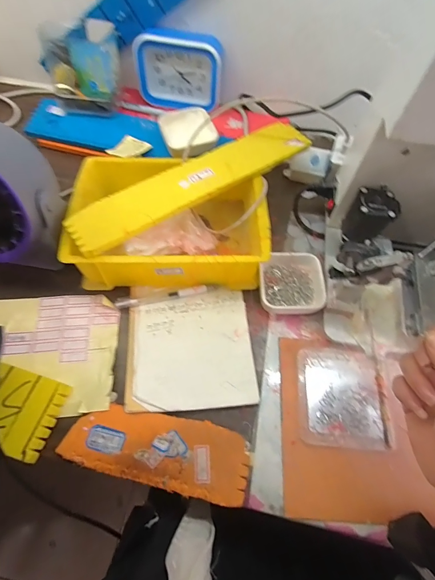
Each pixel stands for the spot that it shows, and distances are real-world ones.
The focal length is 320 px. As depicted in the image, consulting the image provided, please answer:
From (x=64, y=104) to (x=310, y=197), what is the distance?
17.34 inches

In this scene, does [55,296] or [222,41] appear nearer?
[55,296]

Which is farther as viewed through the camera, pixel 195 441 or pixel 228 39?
pixel 228 39

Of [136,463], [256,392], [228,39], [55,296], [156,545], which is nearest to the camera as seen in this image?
[156,545]

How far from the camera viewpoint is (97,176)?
1.403ft

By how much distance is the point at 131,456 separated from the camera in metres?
0.33

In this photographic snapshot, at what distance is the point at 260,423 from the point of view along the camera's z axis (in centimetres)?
36.2

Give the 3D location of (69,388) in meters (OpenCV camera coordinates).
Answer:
(-0.169, 0.112, 0.366)

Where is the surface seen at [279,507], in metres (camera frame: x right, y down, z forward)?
(0.062, 0.220, 0.324)

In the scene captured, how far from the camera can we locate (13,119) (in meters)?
0.59

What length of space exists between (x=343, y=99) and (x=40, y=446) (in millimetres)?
588

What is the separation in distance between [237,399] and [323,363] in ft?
0.38

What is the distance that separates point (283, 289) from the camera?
42.5cm

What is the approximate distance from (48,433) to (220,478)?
0.19m

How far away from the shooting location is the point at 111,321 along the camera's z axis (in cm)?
40.9

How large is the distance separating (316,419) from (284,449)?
5.0cm

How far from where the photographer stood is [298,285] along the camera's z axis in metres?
0.43

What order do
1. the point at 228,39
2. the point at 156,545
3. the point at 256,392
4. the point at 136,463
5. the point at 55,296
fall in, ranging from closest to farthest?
the point at 156,545 < the point at 136,463 < the point at 256,392 < the point at 55,296 < the point at 228,39

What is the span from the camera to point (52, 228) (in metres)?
0.38

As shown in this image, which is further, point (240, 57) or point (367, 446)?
point (240, 57)

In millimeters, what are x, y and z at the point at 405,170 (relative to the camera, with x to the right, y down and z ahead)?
(215, -137, 368)

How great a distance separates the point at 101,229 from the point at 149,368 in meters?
0.17

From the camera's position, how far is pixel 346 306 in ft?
1.31
